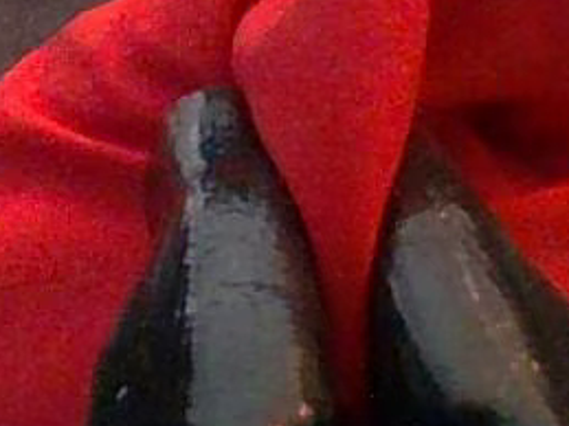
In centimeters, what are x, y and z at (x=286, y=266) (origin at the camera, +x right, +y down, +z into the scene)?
(0.0, 0.4, 6.3)

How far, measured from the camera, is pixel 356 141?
6.7 centimetres

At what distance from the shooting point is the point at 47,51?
12.6 centimetres

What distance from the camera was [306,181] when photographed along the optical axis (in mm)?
68

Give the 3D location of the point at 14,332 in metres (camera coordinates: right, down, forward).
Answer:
(-0.031, 0.014, 0.102)

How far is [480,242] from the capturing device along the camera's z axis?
65 mm

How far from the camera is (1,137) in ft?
0.378

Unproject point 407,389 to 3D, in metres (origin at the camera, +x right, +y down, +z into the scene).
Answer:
(0.008, 0.012, 0.061)

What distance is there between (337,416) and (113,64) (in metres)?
0.071

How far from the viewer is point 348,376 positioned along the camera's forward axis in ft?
0.217

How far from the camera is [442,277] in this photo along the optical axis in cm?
6.3

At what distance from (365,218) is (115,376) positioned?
0.070 feet

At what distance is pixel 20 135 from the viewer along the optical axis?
0.115 metres

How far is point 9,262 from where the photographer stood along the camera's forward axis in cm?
10.5

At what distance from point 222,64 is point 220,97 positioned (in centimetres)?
1.8
